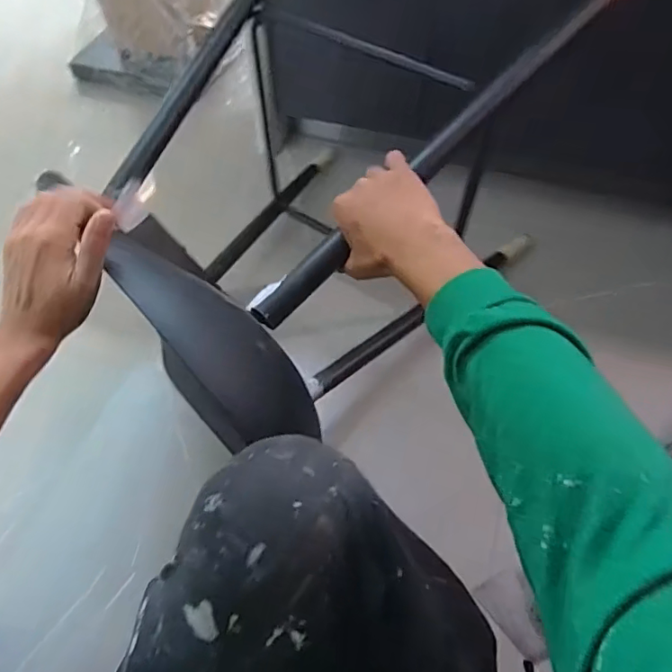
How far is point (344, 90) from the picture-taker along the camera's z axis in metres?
1.109

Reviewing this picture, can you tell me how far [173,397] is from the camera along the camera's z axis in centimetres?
82.8

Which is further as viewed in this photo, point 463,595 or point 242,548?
point 463,595

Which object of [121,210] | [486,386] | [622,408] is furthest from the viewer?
[121,210]

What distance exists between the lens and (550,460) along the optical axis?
0.313 m

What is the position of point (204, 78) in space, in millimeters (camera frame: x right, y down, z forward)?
(-163, -317, 628)

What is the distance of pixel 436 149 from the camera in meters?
0.534

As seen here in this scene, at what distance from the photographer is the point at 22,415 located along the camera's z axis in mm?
730

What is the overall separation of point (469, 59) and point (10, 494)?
984 millimetres

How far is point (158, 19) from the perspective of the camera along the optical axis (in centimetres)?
115.8

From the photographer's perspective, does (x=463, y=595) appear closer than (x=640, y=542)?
No

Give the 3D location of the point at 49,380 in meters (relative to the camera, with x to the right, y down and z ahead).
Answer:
(-0.426, 0.065, 0.756)

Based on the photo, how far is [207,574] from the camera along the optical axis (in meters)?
0.340

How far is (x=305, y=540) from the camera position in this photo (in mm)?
333

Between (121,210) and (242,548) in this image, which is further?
(121,210)

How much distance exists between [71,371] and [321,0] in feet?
2.404

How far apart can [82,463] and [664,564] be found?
0.731 m

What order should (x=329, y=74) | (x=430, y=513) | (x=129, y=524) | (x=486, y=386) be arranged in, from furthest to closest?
(x=329, y=74)
(x=430, y=513)
(x=129, y=524)
(x=486, y=386)

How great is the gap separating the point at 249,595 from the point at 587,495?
20.2 centimetres

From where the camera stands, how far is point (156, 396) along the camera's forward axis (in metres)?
0.823

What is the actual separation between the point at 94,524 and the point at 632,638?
2.319 feet

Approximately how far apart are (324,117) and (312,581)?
1.059 m

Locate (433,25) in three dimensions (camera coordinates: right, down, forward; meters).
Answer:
(0.160, -0.522, 0.883)
